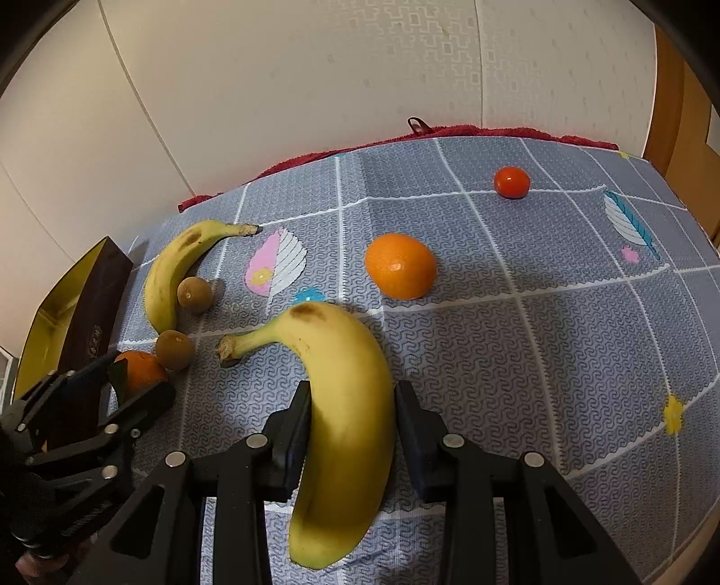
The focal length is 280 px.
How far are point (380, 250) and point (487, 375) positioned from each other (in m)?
0.083

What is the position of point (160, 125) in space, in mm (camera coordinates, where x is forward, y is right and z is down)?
(216, -237, -231)

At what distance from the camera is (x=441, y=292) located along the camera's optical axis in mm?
153

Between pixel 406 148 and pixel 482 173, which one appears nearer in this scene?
pixel 482 173

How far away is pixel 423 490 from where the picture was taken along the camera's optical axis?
0.211 ft

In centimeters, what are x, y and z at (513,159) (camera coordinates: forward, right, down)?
(21.2, 16.1, -15.5)

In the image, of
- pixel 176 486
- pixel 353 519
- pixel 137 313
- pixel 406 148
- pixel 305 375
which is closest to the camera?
pixel 176 486

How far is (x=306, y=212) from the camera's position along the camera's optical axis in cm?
22.2

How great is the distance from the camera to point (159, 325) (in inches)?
6.50

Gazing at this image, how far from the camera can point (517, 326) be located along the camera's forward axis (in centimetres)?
13.2

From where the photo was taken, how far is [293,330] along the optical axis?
130 mm

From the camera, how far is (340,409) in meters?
0.099

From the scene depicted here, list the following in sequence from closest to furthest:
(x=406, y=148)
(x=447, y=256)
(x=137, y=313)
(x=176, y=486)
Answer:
(x=176, y=486) < (x=447, y=256) < (x=137, y=313) < (x=406, y=148)

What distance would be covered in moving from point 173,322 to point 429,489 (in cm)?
19.2

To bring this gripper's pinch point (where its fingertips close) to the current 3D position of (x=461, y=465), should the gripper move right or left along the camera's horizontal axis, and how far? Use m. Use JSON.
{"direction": "right", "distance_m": 0.029}

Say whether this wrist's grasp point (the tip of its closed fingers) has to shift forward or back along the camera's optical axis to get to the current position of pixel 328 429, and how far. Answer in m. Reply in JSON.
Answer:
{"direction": "back", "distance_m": 0.032}

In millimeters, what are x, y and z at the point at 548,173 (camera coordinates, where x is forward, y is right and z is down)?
(197, 193, -139)

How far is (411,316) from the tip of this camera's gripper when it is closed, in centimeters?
5.0

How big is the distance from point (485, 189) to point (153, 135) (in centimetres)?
38.4

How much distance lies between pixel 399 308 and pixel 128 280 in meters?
0.312

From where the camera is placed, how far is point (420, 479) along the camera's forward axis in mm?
68

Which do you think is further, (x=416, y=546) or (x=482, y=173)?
(x=482, y=173)

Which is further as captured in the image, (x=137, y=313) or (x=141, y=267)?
(x=141, y=267)

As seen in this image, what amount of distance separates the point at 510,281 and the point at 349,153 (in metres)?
0.209

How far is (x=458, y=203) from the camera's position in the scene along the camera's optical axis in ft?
0.629

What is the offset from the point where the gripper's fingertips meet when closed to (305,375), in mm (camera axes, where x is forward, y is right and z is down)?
(13, -27, -4)

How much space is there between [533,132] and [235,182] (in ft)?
1.282
